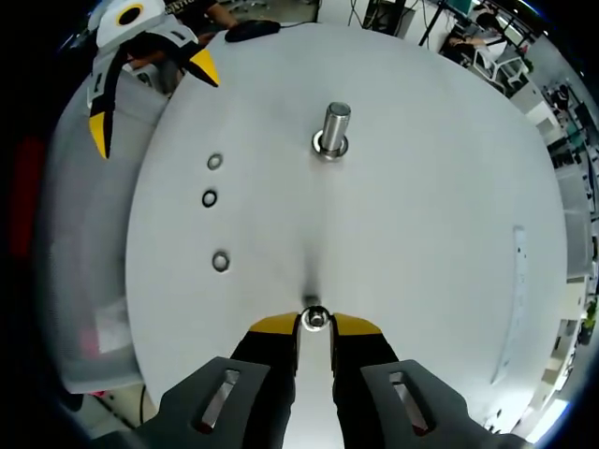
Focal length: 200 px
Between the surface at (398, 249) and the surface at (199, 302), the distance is 20.2 cm.
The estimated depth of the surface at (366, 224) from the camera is 18.3 cm.
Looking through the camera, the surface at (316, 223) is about 18.2 cm away.
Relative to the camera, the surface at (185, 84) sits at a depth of 21.7 cm.
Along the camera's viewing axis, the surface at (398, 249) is 18.0 cm out.
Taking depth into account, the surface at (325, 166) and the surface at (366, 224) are 7.0 cm apart.
